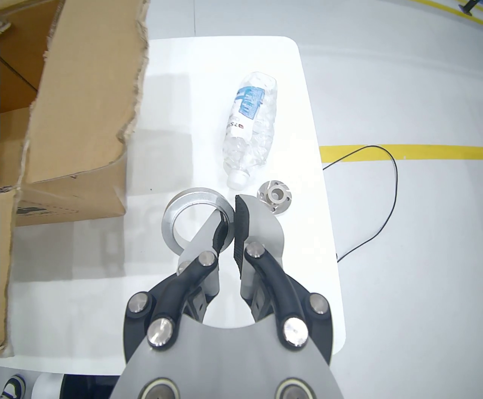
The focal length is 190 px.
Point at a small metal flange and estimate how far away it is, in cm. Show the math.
Position in the image: (275, 194)
Edge pixels: (263, 183), (288, 207)
Span in pixels = sqrt((288 - 263)**2 + (207 - 183)**2) = 35 px
True span ~ 5.6 cm
Depth = focal length * true span / span in pixels = 190 * 5.6 / 35 = 30.4 cm
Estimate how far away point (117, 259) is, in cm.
28.0
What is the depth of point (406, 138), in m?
1.09
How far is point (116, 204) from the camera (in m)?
0.27
